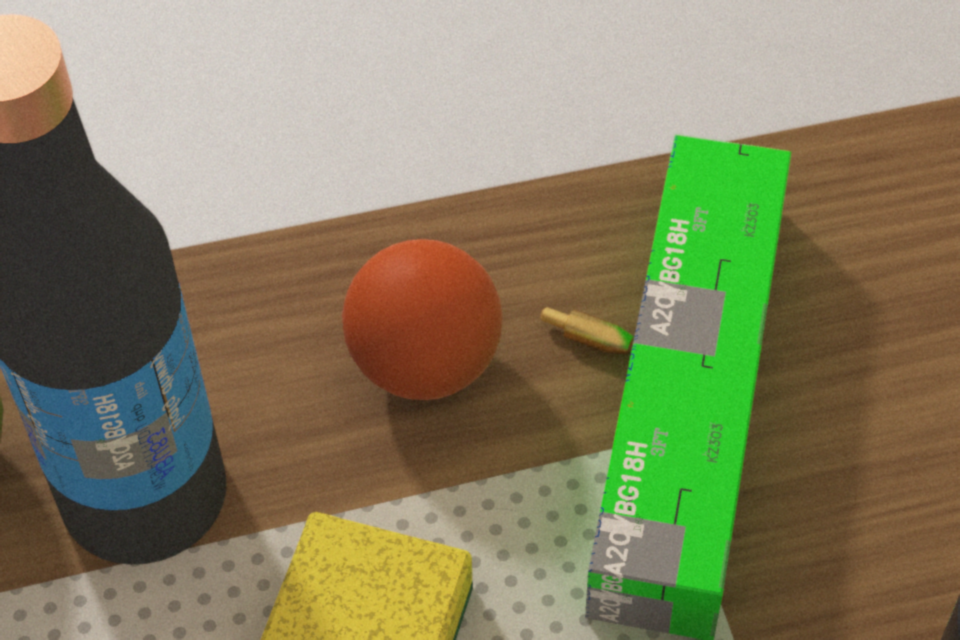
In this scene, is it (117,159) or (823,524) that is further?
(117,159)

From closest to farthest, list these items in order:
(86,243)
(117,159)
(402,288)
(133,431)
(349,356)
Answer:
(86,243)
(133,431)
(402,288)
(349,356)
(117,159)

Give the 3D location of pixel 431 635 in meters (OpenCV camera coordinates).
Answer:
(-0.016, 0.103, 0.648)

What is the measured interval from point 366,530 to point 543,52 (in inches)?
50.39

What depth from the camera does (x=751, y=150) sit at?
74.5 cm

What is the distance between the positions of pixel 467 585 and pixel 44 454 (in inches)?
5.79

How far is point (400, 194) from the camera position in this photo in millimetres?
1810

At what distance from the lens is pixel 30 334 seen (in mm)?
577

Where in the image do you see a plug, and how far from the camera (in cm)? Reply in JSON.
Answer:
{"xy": [590, 331], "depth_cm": 73.3}

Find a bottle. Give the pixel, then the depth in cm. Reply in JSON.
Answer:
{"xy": [95, 327], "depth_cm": 57.7}

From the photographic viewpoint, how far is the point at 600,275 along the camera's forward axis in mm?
760

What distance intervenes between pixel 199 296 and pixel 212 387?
0.042 metres

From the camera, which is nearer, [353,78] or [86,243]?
[86,243]

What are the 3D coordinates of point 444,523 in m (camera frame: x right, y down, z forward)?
(-0.013, 0.072, 0.700)

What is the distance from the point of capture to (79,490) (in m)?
0.652

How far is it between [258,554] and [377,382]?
0.241 ft

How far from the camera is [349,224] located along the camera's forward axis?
77.5 cm

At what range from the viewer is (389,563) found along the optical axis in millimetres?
663

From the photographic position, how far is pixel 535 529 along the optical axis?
698 mm
